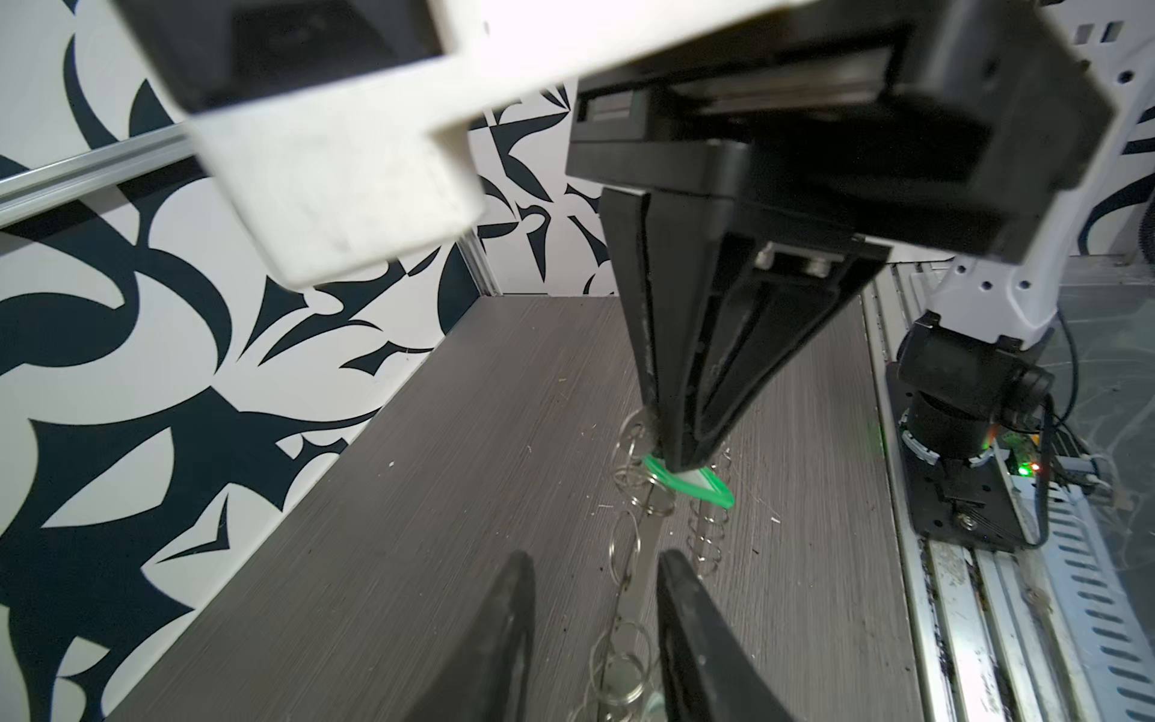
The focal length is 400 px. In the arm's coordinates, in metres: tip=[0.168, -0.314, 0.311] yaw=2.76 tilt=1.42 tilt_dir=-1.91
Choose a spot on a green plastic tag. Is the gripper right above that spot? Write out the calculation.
Green plastic tag: at (704, 488)
Where the gripper would land: below the image
Offset right in the image ≈ 0.033 m
Offset up in the image ≈ 0.037 m
Image right, in the arm's axes = (cos(yaw), sin(yaw)) = (cos(2.76), sin(2.76)) = (-0.928, 0.372)
Image up, in the arm's axes = (-sin(yaw), cos(yaw)) = (-0.372, -0.928)
Move = offset right · image right + offset up · image up = 0.033 · (-0.928, 0.372) + 0.037 · (-0.372, -0.928) = (-0.044, -0.022) m
Target = tip + move = (0.168, -0.314) + (-0.044, -0.022) = (0.124, -0.336) m
Length of the move = √((-0.044)² + (-0.022)²) = 0.049 m
Lined up (within 0.02 m)? 0.049 ≥ 0.02, so no
